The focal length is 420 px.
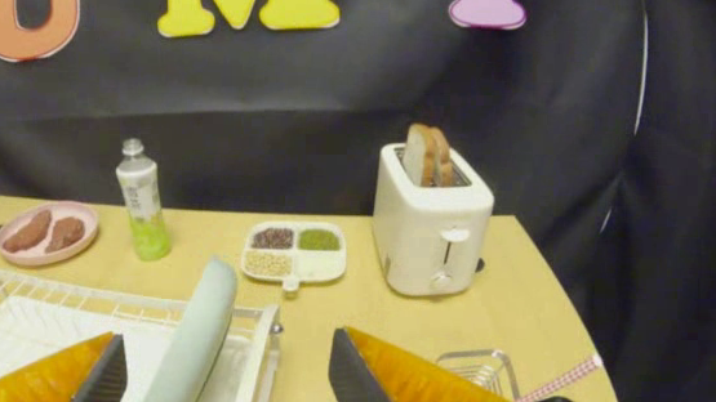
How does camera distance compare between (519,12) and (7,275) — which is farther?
(519,12)

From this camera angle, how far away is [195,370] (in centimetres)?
23.6

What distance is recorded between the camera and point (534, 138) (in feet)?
2.832

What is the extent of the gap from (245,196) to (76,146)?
0.391 metres

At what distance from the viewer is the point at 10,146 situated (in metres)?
0.685

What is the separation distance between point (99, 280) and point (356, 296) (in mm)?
382

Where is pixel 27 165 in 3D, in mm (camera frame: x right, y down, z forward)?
(-732, -85, 717)

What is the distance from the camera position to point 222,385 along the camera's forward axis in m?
0.382

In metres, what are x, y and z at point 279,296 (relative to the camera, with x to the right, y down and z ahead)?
(-0.103, 0.153, 0.556)

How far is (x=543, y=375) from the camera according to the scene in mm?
426

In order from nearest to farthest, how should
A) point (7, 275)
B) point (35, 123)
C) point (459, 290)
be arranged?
point (7, 275) → point (459, 290) → point (35, 123)

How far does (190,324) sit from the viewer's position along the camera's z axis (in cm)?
25.6

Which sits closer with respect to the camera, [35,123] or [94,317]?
[94,317]

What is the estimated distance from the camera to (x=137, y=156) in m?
0.535

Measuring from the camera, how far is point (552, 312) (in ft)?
1.767

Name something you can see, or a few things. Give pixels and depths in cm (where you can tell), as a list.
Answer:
- bottle (142,201): 55.1 cm
- pale plate (182,352): 23.7 cm
- white toaster (431,223): 52.3 cm
- small wire basket (479,369)

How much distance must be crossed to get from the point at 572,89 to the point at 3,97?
4.159 ft

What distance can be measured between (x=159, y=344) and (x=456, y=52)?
0.760 metres
